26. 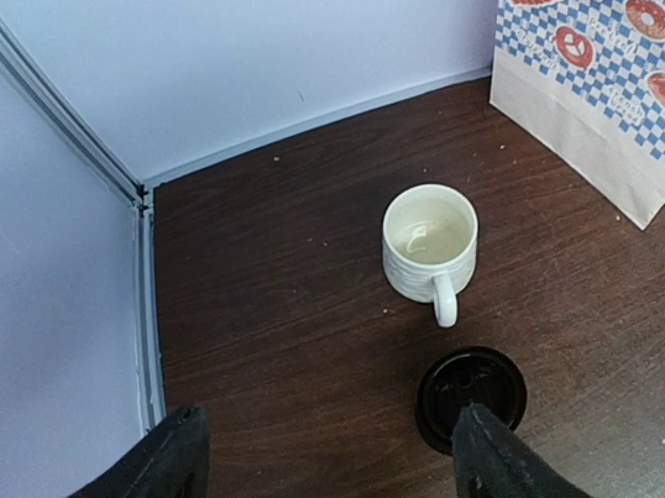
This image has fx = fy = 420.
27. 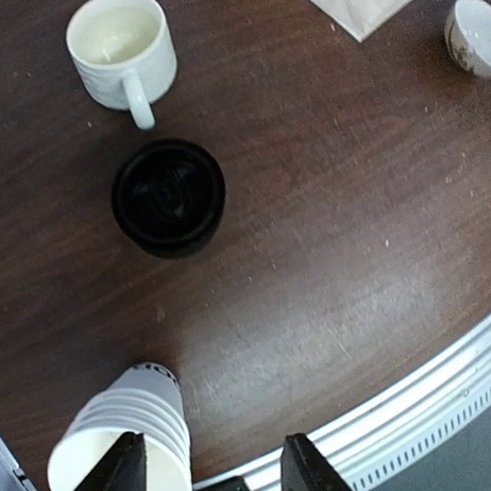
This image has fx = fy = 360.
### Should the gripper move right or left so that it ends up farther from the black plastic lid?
Right

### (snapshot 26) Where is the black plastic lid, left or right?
Right

